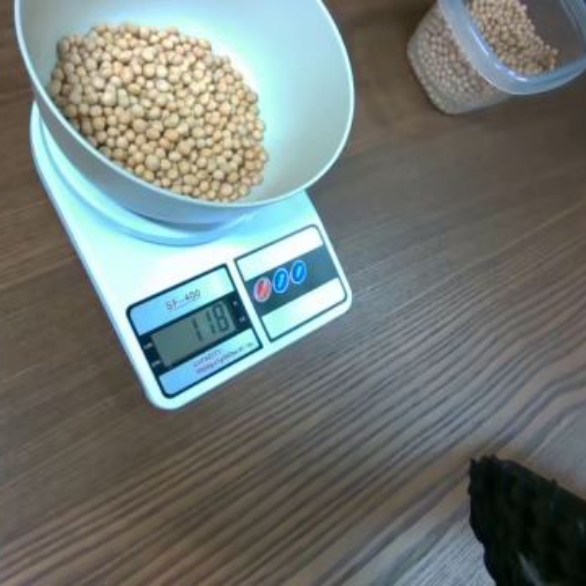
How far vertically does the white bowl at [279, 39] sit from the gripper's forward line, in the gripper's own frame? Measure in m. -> 0.070 m up
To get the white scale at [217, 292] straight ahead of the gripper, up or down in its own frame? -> down
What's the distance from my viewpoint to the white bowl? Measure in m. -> approximately 0.307 m
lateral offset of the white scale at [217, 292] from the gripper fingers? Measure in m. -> 0.012 m to the left
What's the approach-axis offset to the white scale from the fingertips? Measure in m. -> approximately 0.206 m
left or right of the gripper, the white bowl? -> right
